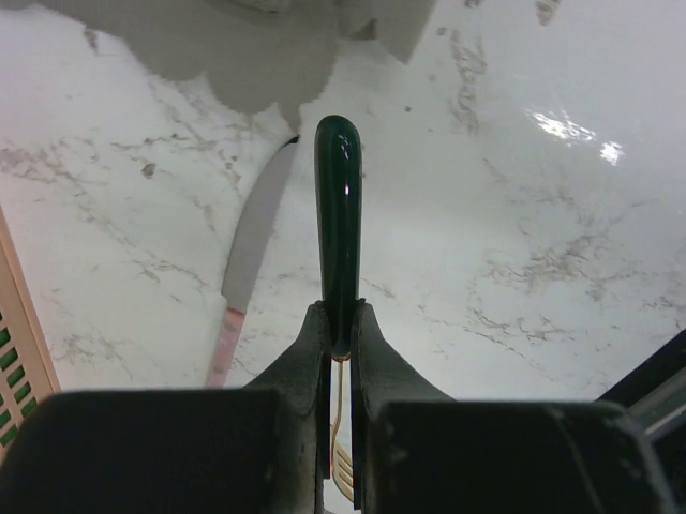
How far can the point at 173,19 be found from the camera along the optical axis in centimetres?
16.1

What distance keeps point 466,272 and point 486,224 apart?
0.029m

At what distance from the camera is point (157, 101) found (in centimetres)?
19.1

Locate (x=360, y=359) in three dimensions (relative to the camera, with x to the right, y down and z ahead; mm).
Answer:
(3, 22, 92)

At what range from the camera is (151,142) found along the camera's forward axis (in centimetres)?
20.4

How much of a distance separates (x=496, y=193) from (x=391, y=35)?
3.26 inches

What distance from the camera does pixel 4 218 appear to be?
0.254 m

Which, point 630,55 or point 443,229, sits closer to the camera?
point 630,55

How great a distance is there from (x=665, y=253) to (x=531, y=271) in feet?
0.185

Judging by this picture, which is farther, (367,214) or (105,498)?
(367,214)

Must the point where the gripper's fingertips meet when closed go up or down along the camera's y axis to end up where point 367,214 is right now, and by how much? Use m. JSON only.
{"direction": "up", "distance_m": 0.040}

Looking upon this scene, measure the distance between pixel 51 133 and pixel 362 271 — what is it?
0.573ft

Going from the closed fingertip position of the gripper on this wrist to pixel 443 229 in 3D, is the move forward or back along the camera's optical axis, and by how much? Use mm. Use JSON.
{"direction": "forward", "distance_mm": 52}

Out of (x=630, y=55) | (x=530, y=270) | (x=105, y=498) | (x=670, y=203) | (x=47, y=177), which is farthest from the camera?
(x=47, y=177)

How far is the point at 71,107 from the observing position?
7.94 inches

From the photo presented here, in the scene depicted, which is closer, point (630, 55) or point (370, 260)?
point (630, 55)

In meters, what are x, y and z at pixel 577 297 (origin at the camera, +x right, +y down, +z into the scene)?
(0.114, 0.019, 0.208)

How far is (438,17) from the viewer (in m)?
0.152

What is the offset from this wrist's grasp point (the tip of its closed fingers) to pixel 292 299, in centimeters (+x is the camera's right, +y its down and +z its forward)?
(-3.2, 0.5, 9.7)

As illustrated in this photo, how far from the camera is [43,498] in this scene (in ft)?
0.094

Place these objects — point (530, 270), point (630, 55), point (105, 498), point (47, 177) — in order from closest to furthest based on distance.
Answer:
point (105, 498) < point (630, 55) < point (530, 270) < point (47, 177)

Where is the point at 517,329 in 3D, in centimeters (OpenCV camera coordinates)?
(9.1, 3.8, 22.7)

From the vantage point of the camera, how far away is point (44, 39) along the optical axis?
0.605 ft

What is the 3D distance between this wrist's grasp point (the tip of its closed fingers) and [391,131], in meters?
0.081

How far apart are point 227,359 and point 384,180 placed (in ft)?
0.559

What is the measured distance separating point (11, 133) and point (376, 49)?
196mm

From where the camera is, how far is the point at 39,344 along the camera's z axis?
317 mm
